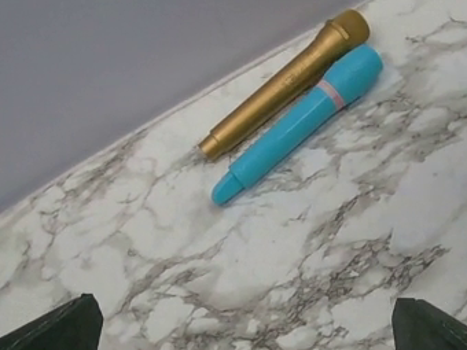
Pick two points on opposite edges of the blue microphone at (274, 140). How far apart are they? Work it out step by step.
Real size ≈ 23.2 cm
Endpoints: (211, 192), (378, 55)
Size in the image = √((378 - 211)² + (192 - 55)²) = 216 px
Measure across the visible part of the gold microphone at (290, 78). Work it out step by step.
Real size ≈ 23.0 cm
Endpoints: (204, 152), (362, 18)
Size in the image = √((362 - 204)² + (152 - 18)²) = 207 px
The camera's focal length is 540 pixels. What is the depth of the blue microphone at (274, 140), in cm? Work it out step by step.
Depth = focal length × real size / size in the image = 540 × 23.2 / 216 = 58.0 cm
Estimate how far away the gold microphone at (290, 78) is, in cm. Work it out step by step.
Depth = focal length × real size / size in the image = 540 × 23.0 / 207 = 60.0 cm
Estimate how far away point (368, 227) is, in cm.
54.0
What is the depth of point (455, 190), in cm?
52.6
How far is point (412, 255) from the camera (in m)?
0.51
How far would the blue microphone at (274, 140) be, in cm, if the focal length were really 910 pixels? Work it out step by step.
Depth = focal length × real size / size in the image = 910 × 23.2 / 216 = 97.7 cm
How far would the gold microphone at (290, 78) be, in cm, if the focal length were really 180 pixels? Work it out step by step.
Depth = focal length × real size / size in the image = 180 × 23.0 / 207 = 20.0 cm
